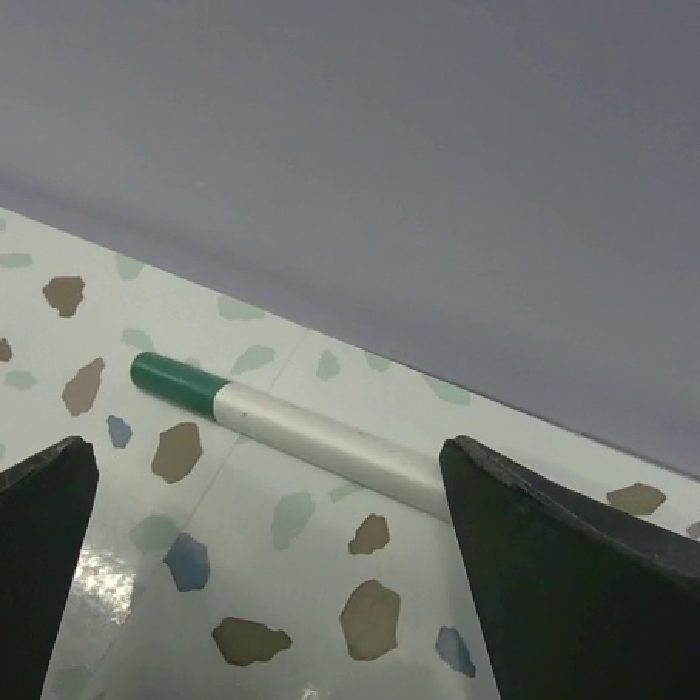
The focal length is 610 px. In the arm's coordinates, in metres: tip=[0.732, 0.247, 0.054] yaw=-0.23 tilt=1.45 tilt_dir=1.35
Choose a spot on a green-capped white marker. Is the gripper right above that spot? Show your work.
Green-capped white marker: pixel (332, 446)
Where the gripper would land: (278, 488)
Error right in the image ≈ 0.016 m
Error up in the image ≈ 0.011 m
Image right, in the arm's axes = (cos(yaw), sin(yaw)) = (cos(-0.23), sin(-0.23)) = (0.974, -0.228)
Image up, in the arm's axes = (-sin(yaw), cos(yaw)) = (0.228, 0.974)
Move = error right * image right + error up * image up = 0.016 * (0.974, -0.228) + 0.011 * (0.228, 0.974) = (0.018, 0.007) m
Target = tip + move = (0.732, 0.247) + (0.018, 0.007) = (0.750, 0.254) m
Length of the move = sqrt(0.018^2 + 0.007^2) = 0.019 m
Lined up (within 0.02 m)? 0.019 < 0.02, so yes
